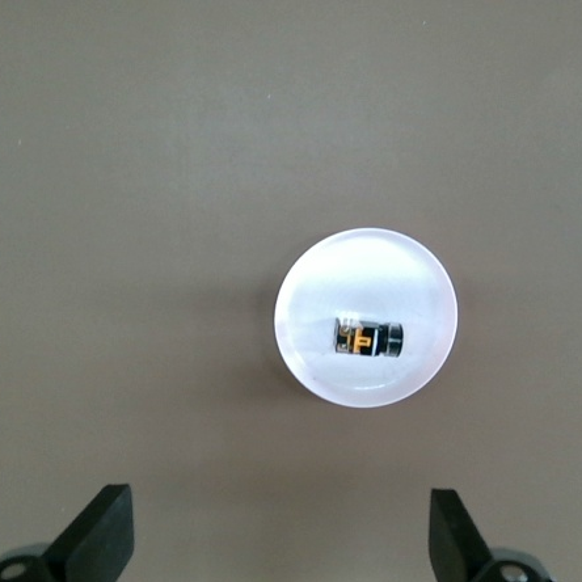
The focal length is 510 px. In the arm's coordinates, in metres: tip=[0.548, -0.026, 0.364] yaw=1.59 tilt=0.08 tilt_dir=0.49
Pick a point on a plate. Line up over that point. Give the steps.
Plate: pixel (361, 278)
Where the gripper would land: (292, 311)
Gap right in the image ≈ 0.070 m
Gap up in the image ≈ 0.032 m
Image right, in the arm's axes = (cos(yaw), sin(yaw)) = (cos(1.59), sin(1.59)) = (-0.019, 1.000)
Image up, in the arm's axes = (-sin(yaw), cos(yaw)) = (-1.000, -0.019)
Move = gap right · image right + gap up · image up = 0.070 · (-0.019, 1.000) + 0.032 · (-1.000, -0.019) = (-0.033, 0.069) m
New position = tip + move = (0.548, -0.026) + (-0.033, 0.069) = (0.515, 0.043) m
Length of the move = √((-0.033)² + 0.069²) = 0.076 m
Lined up to begin with (within 0.02 m)? 0.076 ≥ 0.02, so no
